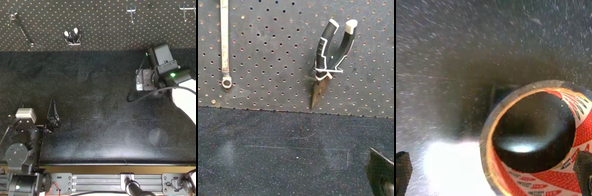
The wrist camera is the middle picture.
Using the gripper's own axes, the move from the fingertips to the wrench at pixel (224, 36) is 9.0 cm to the left, 1.2 cm up and 24.5 cm forward.
